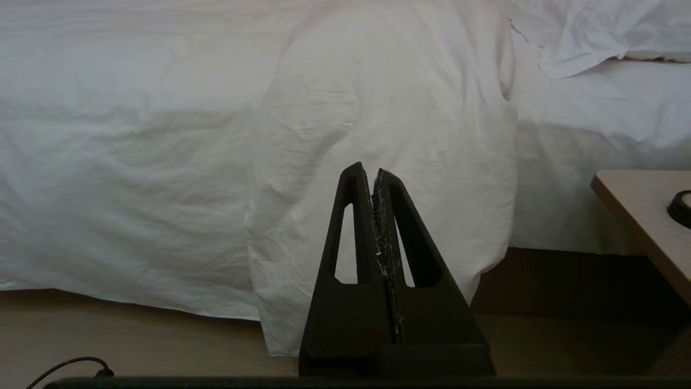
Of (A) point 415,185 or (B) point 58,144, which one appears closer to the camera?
(A) point 415,185

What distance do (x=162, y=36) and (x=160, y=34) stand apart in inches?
0.94

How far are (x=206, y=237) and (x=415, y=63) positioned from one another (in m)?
0.414

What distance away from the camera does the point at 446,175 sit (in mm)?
389

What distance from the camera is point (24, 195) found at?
56.6cm

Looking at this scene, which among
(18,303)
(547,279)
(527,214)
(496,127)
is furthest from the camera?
(18,303)

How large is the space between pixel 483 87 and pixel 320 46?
0.219m

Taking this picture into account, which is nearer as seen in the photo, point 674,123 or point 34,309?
point 674,123

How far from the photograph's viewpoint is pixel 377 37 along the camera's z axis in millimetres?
463

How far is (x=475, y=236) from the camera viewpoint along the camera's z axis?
396 mm

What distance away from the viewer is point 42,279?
657 millimetres

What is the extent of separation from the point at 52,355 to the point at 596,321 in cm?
125.4

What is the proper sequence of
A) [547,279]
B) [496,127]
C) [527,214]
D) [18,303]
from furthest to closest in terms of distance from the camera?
[18,303], [547,279], [527,214], [496,127]

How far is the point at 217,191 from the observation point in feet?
1.767

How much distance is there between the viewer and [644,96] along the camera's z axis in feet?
1.574

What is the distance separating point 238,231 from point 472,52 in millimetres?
421

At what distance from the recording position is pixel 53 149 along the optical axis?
549mm

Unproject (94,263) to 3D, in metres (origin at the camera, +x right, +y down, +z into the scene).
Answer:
(-0.447, 0.122, 0.609)

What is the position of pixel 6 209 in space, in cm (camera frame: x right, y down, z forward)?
(-57.5, 2.5, 58.0)

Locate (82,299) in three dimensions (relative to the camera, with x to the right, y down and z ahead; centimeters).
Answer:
(-68.0, 26.9, 88.4)

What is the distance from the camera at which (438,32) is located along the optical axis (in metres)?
0.457

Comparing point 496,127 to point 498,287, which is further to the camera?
point 498,287

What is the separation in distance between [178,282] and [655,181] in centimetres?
73.5
